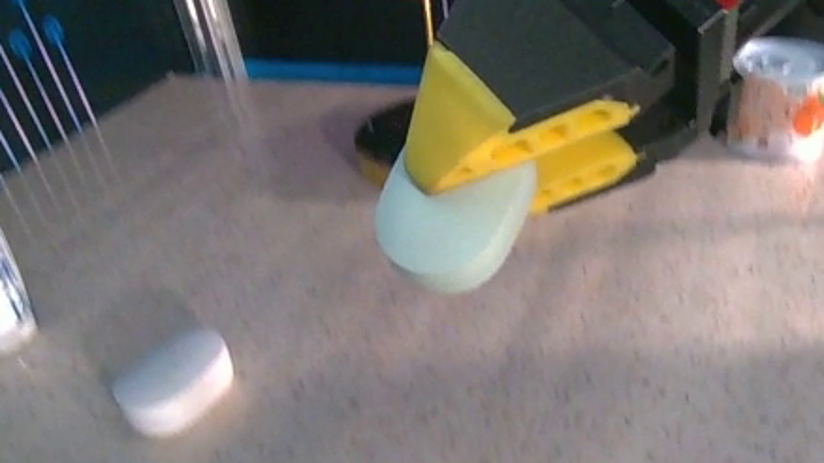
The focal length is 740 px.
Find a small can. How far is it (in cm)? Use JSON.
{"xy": [779, 117], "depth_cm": 50.5}
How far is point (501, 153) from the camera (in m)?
0.207
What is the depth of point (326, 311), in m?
0.427
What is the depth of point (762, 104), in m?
0.505
